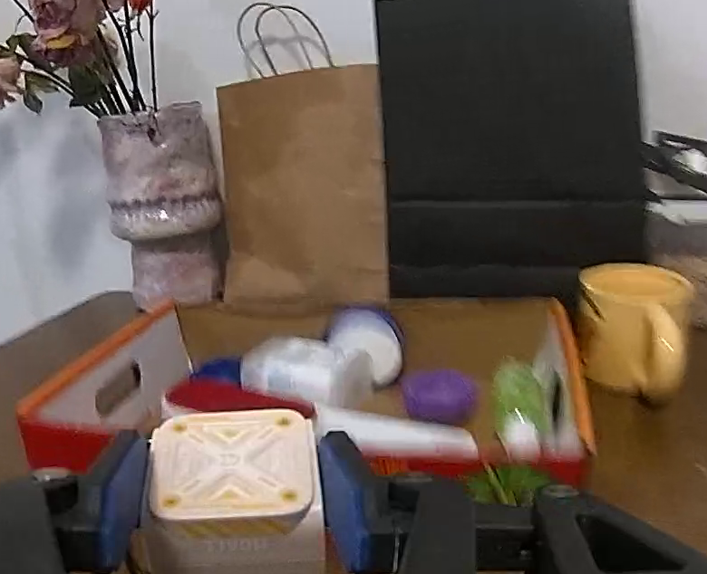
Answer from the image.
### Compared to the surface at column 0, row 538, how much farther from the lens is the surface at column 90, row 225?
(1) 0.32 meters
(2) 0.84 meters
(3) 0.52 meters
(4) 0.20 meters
(2)

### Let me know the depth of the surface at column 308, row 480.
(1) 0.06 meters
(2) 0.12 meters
(2)

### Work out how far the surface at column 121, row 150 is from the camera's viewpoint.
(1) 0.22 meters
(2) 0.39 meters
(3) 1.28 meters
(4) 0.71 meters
(4)

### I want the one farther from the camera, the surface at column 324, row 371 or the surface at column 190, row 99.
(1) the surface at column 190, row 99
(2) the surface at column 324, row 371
(1)

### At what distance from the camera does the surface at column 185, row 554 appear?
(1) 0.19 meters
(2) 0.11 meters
(2)

